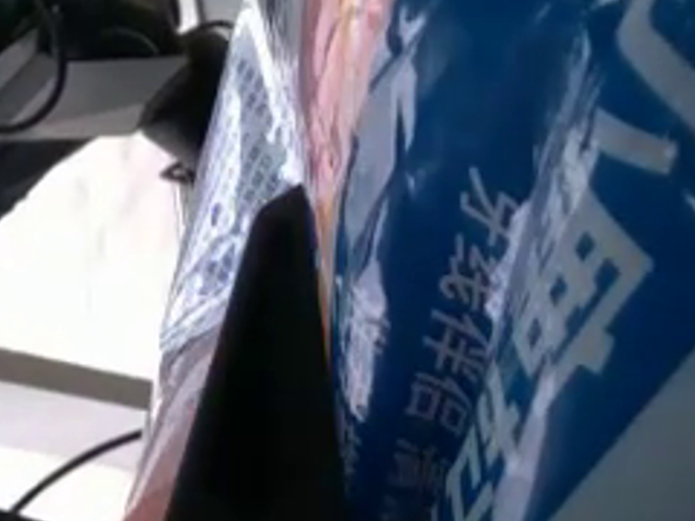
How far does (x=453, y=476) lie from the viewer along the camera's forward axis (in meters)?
0.071

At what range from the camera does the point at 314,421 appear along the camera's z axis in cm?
8.6

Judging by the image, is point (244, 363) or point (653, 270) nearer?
point (653, 270)

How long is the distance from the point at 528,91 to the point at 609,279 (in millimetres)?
16

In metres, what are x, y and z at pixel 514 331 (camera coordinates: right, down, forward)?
(0.011, 0.005, 0.066)

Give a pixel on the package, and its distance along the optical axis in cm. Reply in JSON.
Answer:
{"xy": [653, 198], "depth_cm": 5.6}

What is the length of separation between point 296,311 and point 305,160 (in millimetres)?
20

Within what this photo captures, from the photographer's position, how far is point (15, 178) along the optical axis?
0.563 meters

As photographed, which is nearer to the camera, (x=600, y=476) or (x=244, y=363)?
(x=600, y=476)

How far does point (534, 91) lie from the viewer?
2.61 inches

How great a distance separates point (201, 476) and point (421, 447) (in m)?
0.020

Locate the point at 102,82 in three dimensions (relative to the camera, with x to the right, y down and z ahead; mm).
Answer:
(-135, -98, 515)

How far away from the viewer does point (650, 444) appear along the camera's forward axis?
0.191 feet

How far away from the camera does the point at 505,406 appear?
0.066m

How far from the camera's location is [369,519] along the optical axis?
7.9 centimetres

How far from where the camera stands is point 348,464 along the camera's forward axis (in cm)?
8.2
